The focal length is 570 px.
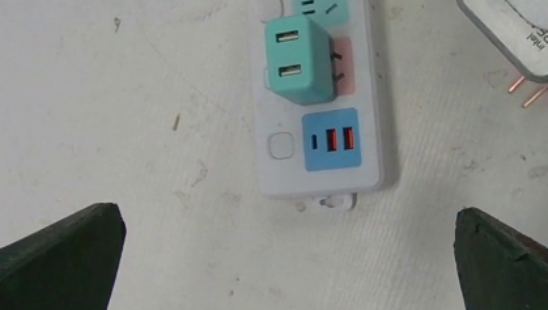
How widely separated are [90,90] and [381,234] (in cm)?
24.4

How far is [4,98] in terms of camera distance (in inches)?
18.56

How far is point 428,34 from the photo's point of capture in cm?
33.8

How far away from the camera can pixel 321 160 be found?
1.081 ft

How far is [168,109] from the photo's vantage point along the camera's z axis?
40.9 cm

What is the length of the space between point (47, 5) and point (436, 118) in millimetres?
317

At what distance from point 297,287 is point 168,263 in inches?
3.86

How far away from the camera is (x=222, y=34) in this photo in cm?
39.4

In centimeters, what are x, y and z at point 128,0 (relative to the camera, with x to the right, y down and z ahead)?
(-10.8, -11.5, 42.7)

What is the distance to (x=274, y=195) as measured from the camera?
1.119 feet

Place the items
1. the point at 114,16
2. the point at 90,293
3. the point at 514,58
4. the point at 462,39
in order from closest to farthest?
the point at 90,293
the point at 514,58
the point at 462,39
the point at 114,16

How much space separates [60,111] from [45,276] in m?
0.36

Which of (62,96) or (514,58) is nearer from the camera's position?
(514,58)

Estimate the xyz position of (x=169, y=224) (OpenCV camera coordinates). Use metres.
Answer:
(-0.073, 0.049, 0.404)

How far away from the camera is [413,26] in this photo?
1.123ft

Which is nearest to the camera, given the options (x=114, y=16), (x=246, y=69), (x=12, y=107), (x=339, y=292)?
(x=339, y=292)

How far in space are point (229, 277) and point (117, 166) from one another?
120 millimetres

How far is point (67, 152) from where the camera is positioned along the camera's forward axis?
1.453 feet

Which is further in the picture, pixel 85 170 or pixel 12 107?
pixel 12 107

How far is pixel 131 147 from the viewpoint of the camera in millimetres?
420

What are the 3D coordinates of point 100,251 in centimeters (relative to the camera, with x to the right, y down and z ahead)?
(-4.1, 2.3, 13.7)

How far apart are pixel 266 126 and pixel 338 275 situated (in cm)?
10.4

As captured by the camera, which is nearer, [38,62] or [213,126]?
[213,126]
